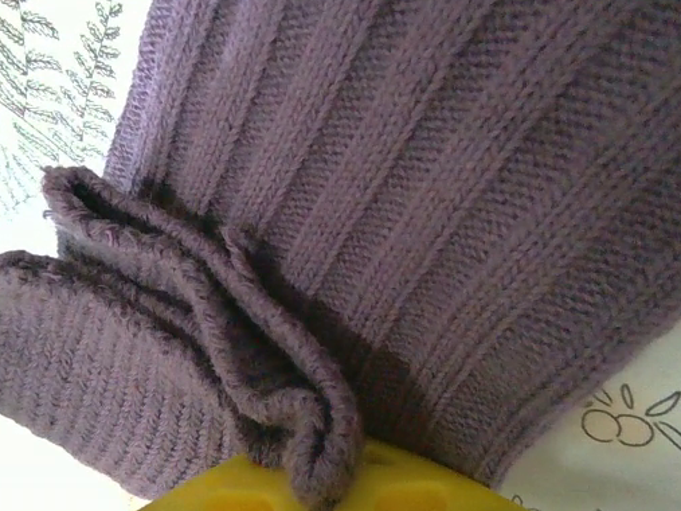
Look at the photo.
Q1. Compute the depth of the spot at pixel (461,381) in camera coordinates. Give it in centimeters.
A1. 7.5 cm

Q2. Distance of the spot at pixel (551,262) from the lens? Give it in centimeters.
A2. 6.6 cm

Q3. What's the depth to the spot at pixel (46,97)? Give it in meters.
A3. 0.108 m

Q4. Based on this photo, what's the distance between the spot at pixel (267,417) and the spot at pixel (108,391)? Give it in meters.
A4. 0.034 m

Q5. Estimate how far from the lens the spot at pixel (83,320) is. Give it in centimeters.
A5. 8.7 cm

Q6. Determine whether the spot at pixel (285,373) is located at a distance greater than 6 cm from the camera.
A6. Yep

